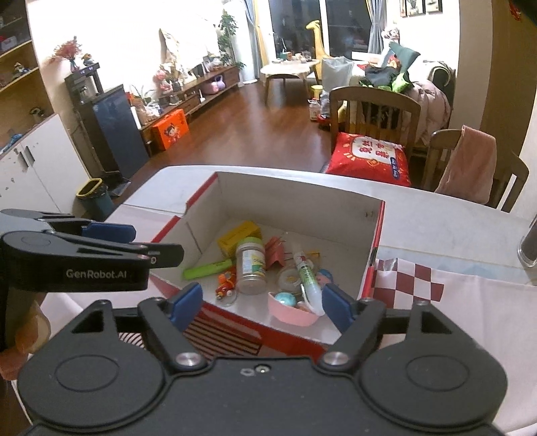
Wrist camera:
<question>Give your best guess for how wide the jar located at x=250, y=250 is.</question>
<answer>4 cm.</answer>
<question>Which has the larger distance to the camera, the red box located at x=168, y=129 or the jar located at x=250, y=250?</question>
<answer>The red box.</answer>
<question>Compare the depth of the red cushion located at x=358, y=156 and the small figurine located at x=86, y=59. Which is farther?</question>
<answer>The small figurine.</answer>
